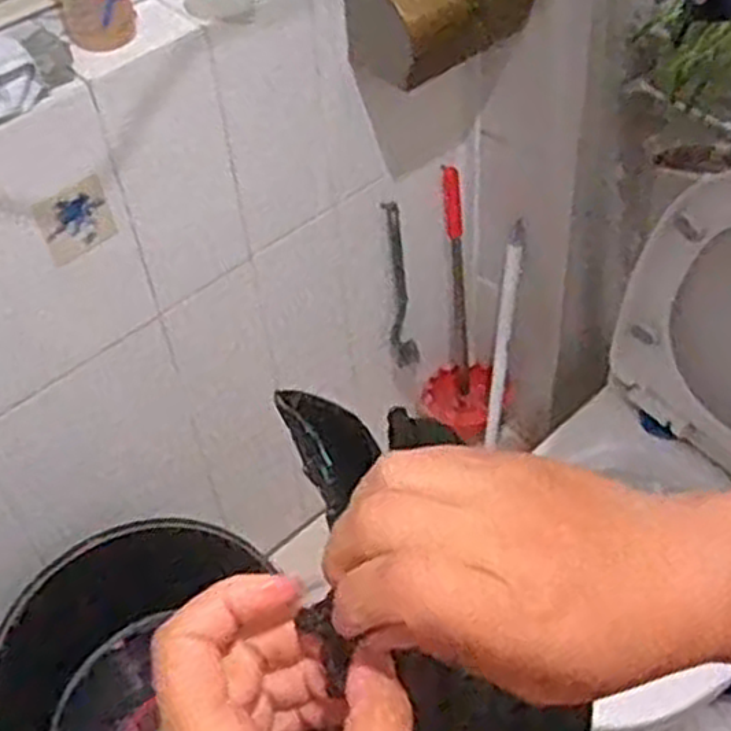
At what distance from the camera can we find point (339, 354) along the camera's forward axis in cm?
158.9

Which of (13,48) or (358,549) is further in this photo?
(13,48)

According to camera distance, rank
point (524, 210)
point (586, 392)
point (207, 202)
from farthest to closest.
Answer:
point (586, 392) > point (524, 210) > point (207, 202)

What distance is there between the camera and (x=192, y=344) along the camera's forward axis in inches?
50.81

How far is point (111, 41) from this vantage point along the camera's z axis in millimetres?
986

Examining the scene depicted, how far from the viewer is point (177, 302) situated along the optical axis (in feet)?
4.023

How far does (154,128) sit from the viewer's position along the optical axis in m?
1.049

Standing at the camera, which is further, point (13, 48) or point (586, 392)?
point (586, 392)

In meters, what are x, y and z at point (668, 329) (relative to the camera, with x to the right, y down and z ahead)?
(0.388, -0.046, 1.239)

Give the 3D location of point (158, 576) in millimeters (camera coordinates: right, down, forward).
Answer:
(-277, 281, 1338)

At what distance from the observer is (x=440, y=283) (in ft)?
5.169

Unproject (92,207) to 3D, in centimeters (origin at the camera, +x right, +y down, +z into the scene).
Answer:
(-29.5, -17.1, 105.3)

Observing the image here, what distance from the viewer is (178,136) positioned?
107.7cm

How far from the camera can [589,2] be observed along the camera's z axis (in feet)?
3.914

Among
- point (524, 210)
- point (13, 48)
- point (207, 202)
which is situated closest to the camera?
point (13, 48)

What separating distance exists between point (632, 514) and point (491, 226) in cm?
121.9

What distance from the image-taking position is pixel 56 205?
1.018m

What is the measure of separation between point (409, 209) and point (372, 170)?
0.119 metres

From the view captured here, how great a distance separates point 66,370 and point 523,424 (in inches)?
33.67

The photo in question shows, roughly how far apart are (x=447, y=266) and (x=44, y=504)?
705mm

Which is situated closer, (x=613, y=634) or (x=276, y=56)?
(x=613, y=634)

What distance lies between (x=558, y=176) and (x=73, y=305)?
2.331ft

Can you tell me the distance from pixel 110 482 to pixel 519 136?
0.742 metres
